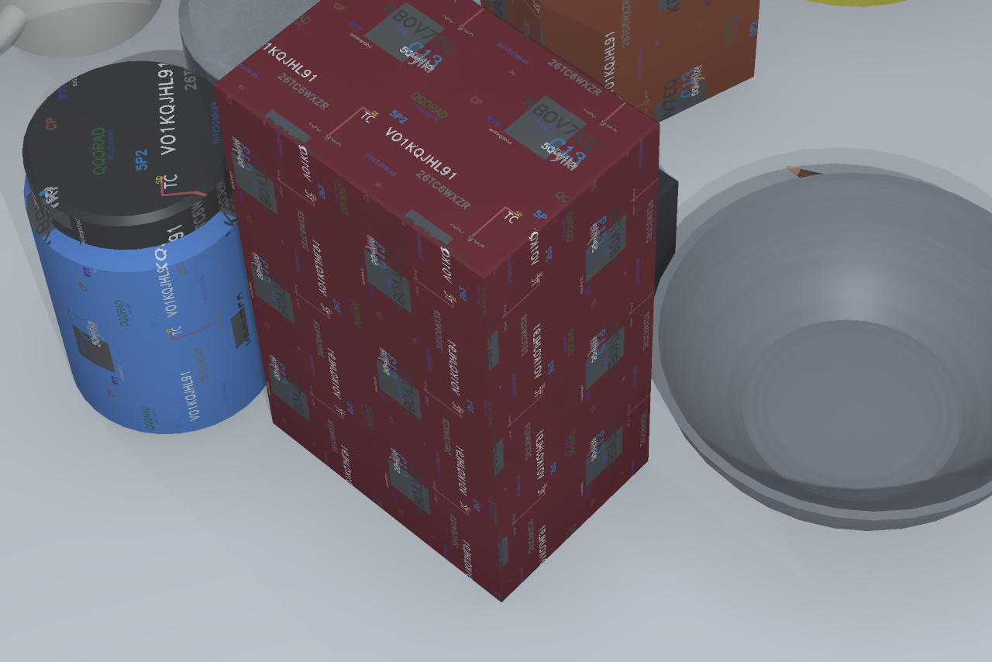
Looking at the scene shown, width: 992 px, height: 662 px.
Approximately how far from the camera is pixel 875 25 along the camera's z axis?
0.921 m

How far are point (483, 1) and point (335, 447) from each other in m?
0.162

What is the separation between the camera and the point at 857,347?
2.737ft

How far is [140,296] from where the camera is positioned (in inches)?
29.96

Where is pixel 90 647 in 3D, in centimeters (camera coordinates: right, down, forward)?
(-12.3, 9.6, 78.2)

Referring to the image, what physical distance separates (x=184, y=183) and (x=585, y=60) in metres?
0.164

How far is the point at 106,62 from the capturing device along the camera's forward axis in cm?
92.1

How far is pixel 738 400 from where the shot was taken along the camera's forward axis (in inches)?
32.35

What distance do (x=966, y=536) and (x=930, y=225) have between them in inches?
4.00

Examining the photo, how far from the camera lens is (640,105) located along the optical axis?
883 mm

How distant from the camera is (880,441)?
2.667ft

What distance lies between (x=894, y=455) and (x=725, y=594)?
7.2cm

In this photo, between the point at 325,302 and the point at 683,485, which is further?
the point at 683,485

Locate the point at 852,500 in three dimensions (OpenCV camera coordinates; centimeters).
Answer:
(11.0, 5.2, 80.0)

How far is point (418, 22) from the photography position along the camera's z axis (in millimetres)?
706

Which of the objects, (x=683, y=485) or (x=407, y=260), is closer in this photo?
(x=407, y=260)

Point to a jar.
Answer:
(143,246)

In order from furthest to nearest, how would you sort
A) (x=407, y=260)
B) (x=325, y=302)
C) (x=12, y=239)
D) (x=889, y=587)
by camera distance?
(x=12, y=239) → (x=889, y=587) → (x=325, y=302) → (x=407, y=260)
